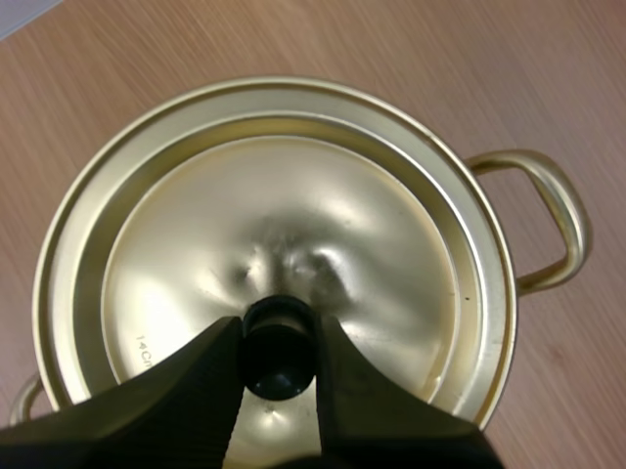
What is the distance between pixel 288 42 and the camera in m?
0.22

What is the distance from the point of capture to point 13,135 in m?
0.23

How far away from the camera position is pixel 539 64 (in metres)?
0.21

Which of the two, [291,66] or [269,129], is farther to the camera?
[291,66]

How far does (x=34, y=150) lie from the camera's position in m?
0.23

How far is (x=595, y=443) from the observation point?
0.681ft

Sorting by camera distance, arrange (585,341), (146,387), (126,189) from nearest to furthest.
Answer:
(146,387), (126,189), (585,341)

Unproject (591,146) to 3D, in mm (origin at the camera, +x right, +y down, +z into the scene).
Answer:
(151, -49, 209)

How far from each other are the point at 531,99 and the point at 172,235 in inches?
7.96

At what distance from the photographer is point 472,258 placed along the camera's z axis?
141mm

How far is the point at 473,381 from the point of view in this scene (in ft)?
0.46

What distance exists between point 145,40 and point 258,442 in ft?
0.74

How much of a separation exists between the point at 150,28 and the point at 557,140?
0.24 metres

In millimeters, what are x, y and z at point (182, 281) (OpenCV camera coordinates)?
(-54, 19, 149)

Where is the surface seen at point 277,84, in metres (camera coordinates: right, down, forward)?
(-0.016, -0.056, 0.142)

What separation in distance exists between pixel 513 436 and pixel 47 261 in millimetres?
244

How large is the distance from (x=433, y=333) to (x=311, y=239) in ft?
0.20

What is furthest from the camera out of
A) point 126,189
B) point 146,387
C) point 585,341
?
point 585,341

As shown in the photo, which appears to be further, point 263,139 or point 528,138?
point 528,138

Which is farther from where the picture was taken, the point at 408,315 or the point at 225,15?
the point at 225,15

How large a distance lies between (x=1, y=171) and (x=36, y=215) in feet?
0.12

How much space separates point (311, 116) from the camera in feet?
0.47

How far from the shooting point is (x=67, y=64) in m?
0.23
